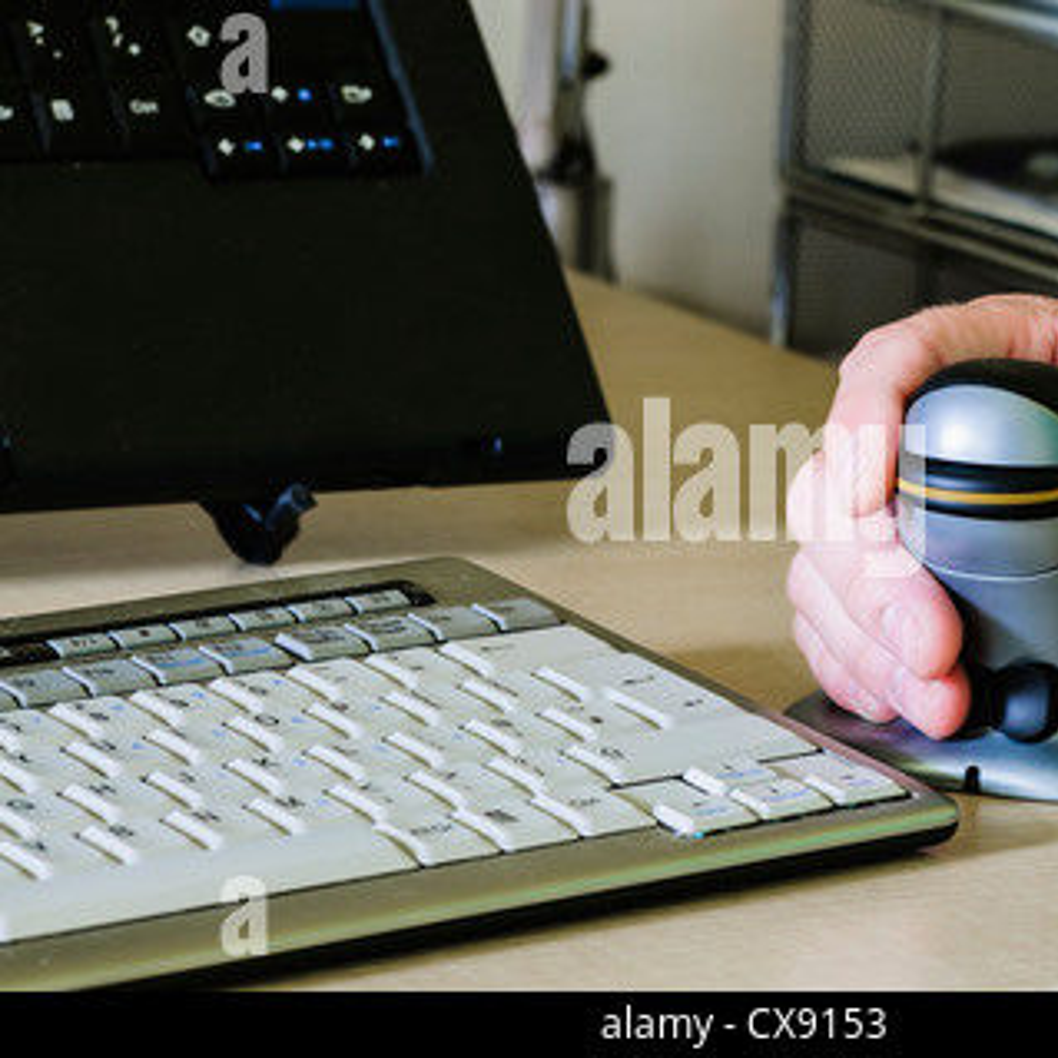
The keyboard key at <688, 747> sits 73.1 cm from the camera.
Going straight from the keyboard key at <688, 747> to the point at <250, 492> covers 19.9 cm.
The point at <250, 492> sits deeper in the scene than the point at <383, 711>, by 14.6 cm.
